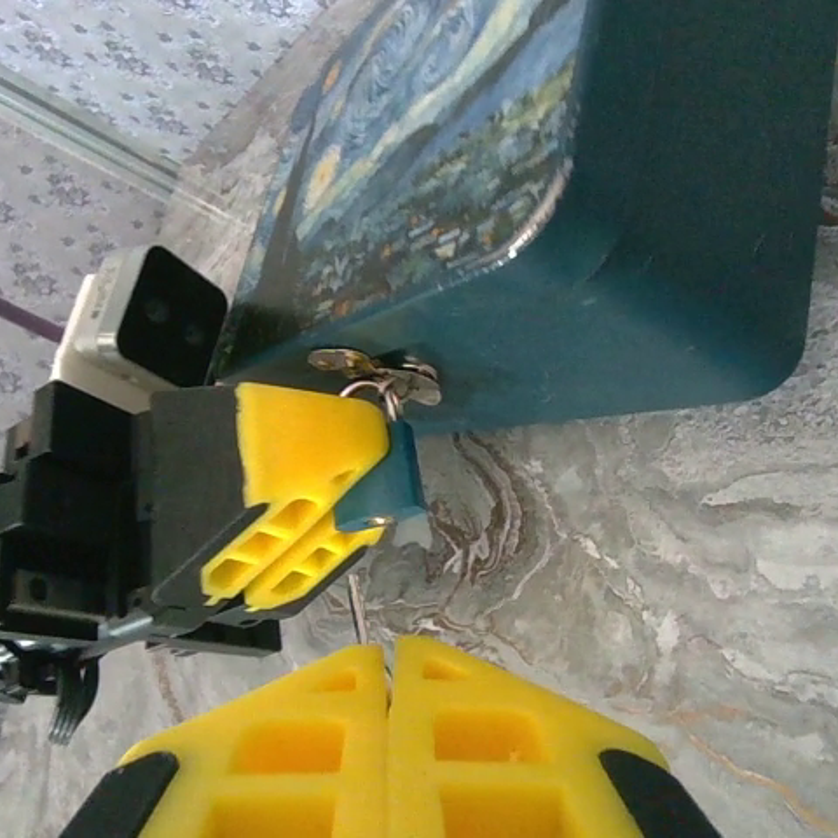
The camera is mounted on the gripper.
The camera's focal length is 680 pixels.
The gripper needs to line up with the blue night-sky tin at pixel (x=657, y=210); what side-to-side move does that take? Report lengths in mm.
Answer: right: 45 mm
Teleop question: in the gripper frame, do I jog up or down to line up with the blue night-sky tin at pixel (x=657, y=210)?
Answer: up
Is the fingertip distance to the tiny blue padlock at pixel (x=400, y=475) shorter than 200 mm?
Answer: yes
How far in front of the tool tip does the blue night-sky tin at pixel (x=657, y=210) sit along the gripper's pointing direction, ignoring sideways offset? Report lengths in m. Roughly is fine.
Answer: 0.05 m
